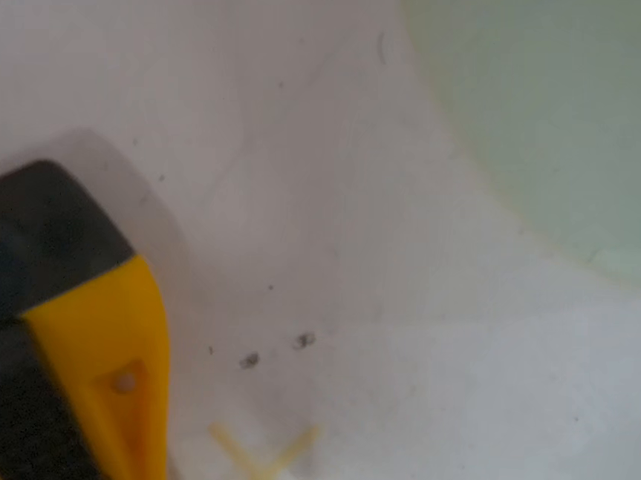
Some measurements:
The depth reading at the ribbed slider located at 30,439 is 61 millimetres.
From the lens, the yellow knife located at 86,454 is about 65 millimetres away.
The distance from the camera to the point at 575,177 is 119 millimetres.
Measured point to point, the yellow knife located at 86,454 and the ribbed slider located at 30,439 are 8 millimetres apart.
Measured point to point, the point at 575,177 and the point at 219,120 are 74 millimetres apart.
